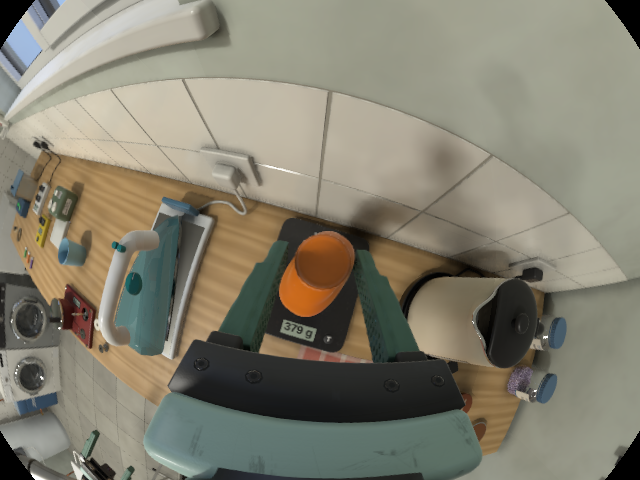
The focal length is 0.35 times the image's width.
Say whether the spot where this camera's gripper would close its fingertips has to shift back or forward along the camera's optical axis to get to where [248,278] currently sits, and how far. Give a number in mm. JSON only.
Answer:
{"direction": "back", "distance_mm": 57}

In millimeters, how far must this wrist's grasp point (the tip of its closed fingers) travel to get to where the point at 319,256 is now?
19

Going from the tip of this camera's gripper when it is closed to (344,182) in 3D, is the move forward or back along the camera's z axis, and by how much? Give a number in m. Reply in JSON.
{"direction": "forward", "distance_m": 0.117}

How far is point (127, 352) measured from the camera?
1.119ft

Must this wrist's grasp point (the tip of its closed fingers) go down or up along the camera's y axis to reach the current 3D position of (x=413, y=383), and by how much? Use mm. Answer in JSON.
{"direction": "down", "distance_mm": 29}

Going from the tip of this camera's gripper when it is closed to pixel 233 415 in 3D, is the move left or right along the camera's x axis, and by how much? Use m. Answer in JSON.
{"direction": "left", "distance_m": 0.021}

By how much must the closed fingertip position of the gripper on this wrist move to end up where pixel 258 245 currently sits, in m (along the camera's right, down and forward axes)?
(-0.119, -0.001, 0.252)

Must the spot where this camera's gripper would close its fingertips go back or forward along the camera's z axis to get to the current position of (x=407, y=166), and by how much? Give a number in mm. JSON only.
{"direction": "forward", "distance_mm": 44}

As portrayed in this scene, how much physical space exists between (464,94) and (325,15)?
10.6cm

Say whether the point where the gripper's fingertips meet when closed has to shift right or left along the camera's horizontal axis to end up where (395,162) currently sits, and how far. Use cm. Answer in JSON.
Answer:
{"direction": "right", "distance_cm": 7.7}

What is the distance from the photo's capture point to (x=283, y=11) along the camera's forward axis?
3.43 inches

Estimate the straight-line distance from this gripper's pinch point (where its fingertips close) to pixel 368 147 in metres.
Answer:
0.118

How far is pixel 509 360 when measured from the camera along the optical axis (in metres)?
0.179

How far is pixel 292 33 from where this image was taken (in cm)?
10.4

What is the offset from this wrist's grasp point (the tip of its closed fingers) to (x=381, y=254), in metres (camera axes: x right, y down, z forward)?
(0.120, 0.017, 0.261)

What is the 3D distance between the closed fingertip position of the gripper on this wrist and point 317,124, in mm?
123

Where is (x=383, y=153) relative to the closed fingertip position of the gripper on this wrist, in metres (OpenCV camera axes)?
(0.062, -0.098, 0.038)

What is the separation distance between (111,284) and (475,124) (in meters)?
0.477

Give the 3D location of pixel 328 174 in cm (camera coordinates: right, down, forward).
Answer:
(1.1, -8.3, 27.7)

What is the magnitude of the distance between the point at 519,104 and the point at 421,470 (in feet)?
0.644
